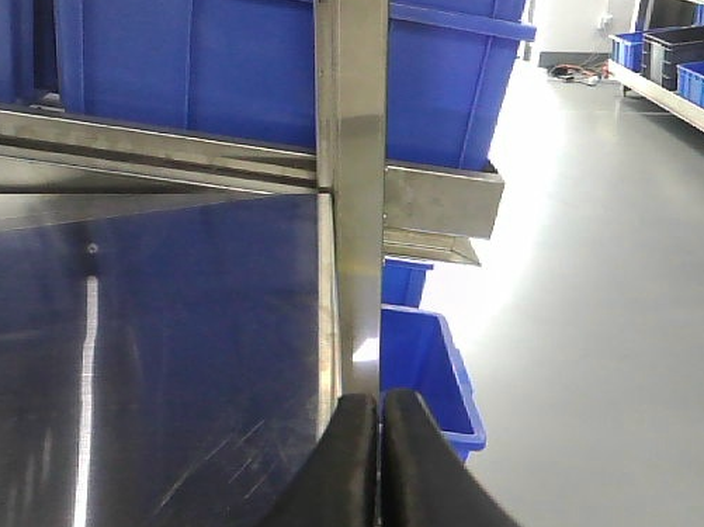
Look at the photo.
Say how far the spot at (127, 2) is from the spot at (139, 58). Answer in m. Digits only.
0.053
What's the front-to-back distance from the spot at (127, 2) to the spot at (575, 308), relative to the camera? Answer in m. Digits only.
1.336
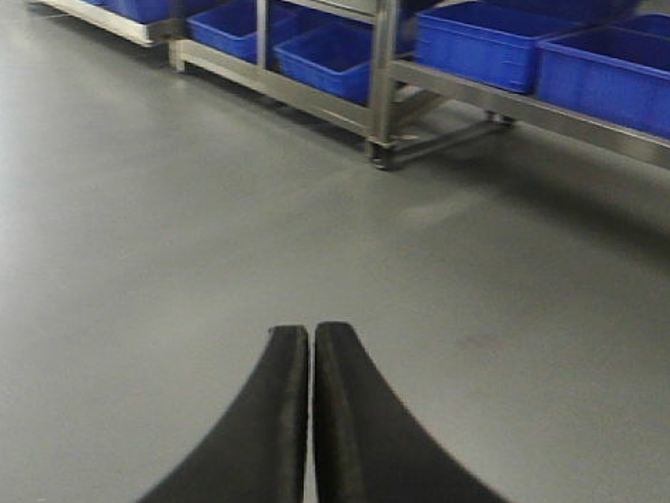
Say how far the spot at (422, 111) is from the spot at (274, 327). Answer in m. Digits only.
1.216
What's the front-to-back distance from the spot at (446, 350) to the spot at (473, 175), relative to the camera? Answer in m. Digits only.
0.812
